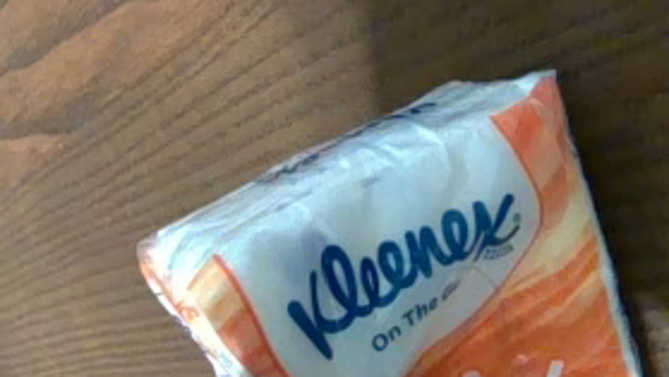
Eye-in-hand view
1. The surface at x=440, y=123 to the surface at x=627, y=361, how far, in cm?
About 4.3 centimeters
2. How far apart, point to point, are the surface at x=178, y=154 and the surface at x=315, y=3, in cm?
About 5.6 centimeters
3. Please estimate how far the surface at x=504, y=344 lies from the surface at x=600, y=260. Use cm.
About 1.8 centimeters
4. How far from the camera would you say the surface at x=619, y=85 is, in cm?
About 9.7 centimeters
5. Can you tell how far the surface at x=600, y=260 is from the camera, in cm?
About 10.2 centimeters
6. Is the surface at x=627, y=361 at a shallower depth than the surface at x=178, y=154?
Yes
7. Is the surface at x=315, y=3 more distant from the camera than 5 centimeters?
Yes
